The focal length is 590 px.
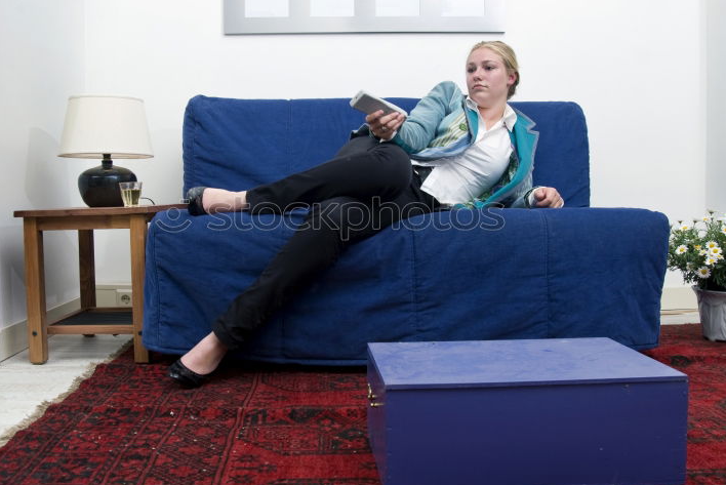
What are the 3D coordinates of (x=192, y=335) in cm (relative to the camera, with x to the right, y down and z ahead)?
(-51, 28, 175)

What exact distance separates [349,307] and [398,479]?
0.75 meters

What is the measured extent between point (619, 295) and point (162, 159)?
6.26ft

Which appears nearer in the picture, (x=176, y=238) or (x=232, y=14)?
(x=176, y=238)

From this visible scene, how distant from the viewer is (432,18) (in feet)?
8.38

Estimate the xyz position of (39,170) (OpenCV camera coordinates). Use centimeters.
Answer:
(-122, -27, 213)

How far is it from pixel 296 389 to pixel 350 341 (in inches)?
8.6

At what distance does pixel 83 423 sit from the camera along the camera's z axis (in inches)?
51.8

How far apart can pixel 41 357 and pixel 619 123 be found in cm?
251

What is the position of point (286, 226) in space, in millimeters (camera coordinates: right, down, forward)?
(-224, -48, 1696)

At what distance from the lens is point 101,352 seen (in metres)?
2.01

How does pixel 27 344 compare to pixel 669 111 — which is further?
pixel 669 111

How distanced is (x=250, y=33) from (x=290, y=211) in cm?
117

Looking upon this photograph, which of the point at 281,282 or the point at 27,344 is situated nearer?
the point at 281,282

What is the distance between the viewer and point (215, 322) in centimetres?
158

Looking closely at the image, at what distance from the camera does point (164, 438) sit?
124cm

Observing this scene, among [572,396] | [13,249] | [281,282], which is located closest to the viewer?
[572,396]

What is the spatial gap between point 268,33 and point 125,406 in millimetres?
1720

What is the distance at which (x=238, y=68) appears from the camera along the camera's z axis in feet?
8.34

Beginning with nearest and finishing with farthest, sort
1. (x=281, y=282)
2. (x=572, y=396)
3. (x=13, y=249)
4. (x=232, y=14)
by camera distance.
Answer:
1. (x=572, y=396)
2. (x=281, y=282)
3. (x=13, y=249)
4. (x=232, y=14)

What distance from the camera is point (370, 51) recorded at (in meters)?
2.58

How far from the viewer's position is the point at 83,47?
2.48m

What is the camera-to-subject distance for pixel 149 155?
2149 millimetres
